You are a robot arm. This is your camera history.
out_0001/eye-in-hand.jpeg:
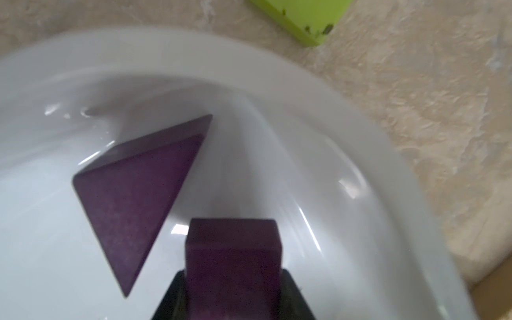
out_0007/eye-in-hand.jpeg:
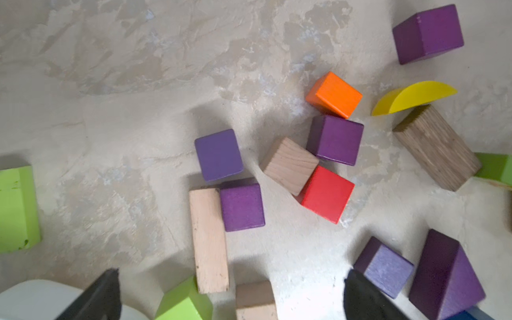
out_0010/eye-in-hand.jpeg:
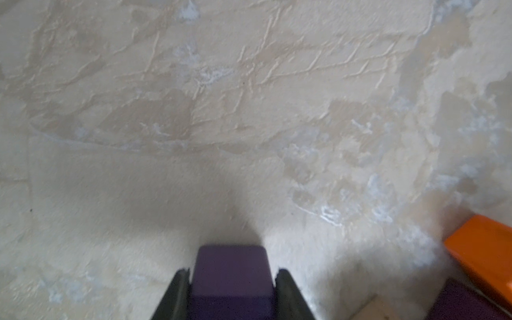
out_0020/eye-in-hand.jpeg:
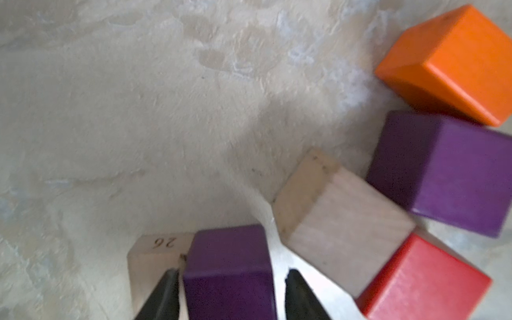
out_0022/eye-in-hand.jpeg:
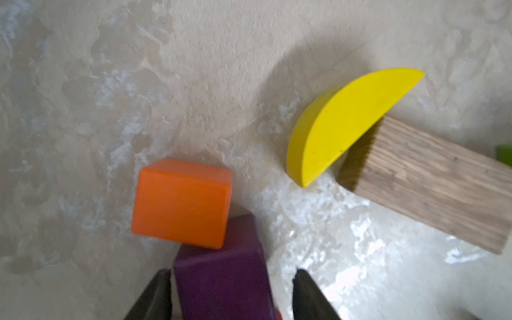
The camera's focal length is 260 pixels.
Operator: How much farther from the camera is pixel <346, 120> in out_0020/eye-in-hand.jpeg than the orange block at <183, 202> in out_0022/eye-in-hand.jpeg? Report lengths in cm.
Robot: 2.6 centimeters.
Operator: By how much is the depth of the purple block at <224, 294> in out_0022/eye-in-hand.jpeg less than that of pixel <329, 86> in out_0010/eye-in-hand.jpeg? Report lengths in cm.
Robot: 2.7 centimeters.
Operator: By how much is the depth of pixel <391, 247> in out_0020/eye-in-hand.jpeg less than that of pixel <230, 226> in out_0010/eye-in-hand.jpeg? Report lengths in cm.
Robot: 3.2 centimeters.
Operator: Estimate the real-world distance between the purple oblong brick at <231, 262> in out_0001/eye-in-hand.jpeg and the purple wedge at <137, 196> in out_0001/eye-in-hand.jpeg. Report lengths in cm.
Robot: Approx. 3.2 centimeters.
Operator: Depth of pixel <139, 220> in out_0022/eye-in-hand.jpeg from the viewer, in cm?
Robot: Approx. 7.9 centimeters.
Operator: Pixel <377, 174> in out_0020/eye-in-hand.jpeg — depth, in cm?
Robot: Approx. 10.2 centimeters.
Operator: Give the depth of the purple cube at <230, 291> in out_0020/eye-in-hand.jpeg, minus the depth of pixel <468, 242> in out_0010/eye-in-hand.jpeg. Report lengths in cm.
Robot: -3.1 centimeters.
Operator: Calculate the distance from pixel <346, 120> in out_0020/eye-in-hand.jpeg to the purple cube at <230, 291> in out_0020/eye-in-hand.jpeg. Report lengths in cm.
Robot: Approx. 7.0 centimeters.
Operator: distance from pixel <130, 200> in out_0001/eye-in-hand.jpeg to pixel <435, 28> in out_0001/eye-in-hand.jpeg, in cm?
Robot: Approx. 11.4 centimeters.
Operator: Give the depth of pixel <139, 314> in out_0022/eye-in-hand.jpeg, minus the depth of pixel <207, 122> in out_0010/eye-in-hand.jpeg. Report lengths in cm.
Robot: -3.3 centimeters.
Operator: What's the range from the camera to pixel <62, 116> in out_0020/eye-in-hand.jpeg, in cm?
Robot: Approx. 9.9 centimeters.
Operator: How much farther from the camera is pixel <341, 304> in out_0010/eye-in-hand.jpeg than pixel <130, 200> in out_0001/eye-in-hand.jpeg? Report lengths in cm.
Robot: 5.2 centimeters.
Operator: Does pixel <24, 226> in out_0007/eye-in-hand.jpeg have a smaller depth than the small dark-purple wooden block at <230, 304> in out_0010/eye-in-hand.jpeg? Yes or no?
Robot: No.
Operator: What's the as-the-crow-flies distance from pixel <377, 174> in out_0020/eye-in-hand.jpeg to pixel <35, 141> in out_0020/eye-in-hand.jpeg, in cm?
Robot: Approx. 13.5 centimeters.
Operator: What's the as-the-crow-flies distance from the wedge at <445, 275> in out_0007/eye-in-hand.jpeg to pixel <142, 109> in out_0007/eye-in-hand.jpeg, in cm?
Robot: Approx. 25.2 centimeters.
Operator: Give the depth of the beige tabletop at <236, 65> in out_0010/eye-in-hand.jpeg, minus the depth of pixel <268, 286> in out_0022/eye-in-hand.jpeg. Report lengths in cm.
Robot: 2.2 centimeters.
